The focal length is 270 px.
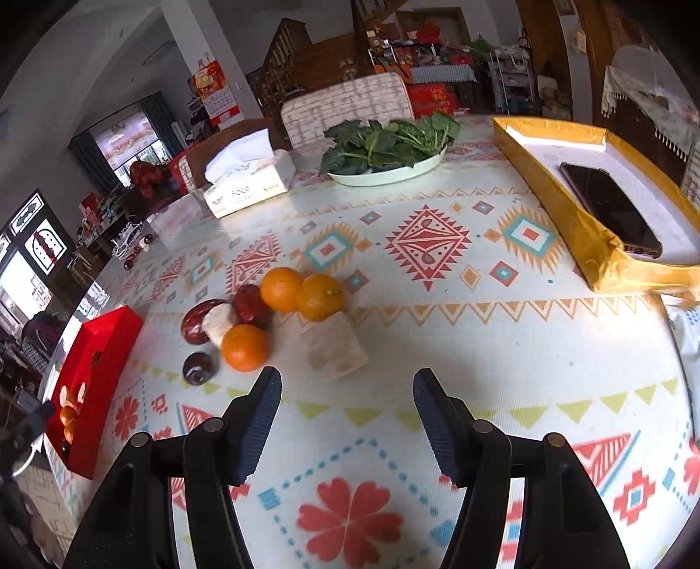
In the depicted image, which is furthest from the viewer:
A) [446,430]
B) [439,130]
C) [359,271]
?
[439,130]

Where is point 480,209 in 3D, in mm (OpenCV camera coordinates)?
(129, -89, 224)

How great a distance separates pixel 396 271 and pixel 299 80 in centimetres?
415.2

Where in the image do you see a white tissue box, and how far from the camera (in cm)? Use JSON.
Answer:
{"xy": [249, 186], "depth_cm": 37.1}

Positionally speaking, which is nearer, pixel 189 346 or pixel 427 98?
pixel 189 346

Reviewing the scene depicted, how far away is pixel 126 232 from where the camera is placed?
731mm

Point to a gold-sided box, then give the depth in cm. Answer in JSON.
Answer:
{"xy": [564, 205], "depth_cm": 14.9}

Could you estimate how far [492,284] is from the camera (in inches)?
6.63

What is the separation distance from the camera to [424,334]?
0.535ft

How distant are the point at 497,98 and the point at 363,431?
4.032m

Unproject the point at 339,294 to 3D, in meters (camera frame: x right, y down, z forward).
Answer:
(-0.004, -0.005, 0.178)

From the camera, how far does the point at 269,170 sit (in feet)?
1.162

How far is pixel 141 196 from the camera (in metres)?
2.658

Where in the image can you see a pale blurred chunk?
[334,349]

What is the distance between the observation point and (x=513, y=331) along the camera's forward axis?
0.142 meters

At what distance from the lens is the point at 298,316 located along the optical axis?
0.681 ft

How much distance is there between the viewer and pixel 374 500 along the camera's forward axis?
0.354ft

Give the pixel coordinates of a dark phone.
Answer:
(610, 207)

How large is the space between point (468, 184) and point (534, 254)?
0.423ft

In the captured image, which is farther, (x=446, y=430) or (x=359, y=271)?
(x=359, y=271)

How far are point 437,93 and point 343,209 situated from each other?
79.36 inches
